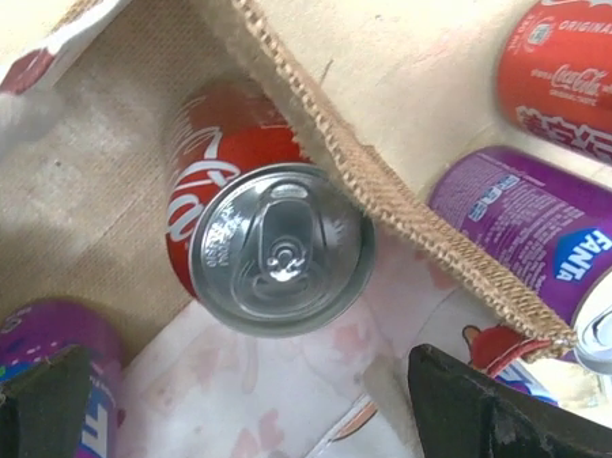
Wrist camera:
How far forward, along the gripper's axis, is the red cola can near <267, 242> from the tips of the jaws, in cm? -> 2.3
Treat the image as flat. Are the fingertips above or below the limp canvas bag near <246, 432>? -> above
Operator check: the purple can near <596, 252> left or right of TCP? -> right
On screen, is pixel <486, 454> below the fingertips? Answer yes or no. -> yes
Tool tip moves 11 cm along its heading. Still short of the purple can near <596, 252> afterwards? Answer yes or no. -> no
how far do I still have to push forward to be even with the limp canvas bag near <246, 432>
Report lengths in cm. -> 1.0
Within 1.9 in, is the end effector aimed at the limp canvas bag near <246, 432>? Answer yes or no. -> no
